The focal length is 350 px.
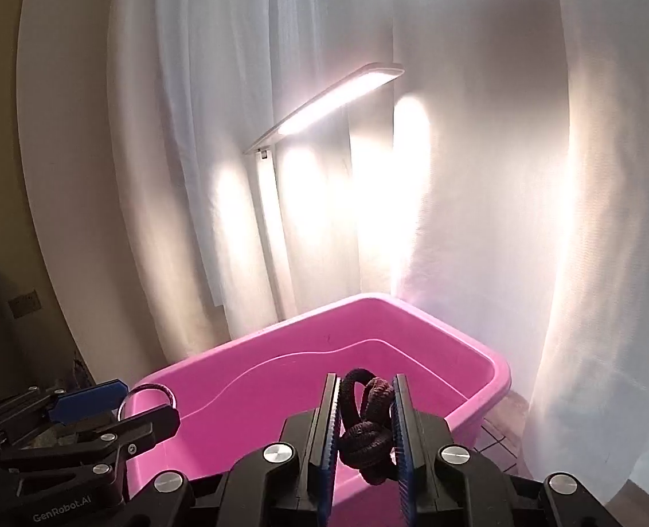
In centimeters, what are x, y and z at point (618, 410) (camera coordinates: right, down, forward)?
(21.9, 10.5, 17.8)

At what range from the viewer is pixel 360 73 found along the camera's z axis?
0.851 ft

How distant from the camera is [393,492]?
0.250 m

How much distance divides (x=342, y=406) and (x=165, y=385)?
33.8 cm

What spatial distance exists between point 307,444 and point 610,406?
0.249 m

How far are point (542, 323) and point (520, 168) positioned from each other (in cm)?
16.4

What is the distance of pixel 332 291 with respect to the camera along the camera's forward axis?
2.164 ft

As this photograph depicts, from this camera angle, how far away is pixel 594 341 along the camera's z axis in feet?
0.629

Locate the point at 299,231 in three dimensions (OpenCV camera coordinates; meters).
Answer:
(-0.043, -0.055, 0.600)

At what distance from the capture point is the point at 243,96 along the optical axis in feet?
1.668

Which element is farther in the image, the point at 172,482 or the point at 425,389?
the point at 425,389

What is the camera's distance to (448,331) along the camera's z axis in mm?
363

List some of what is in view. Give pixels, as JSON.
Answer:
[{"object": "dark knotted cord", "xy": [366, 431]}]

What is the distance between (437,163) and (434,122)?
44 mm

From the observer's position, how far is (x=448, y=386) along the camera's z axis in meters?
0.370

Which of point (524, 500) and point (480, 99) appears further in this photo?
point (480, 99)

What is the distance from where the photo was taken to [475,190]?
1.118 feet

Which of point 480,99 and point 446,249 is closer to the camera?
point 480,99
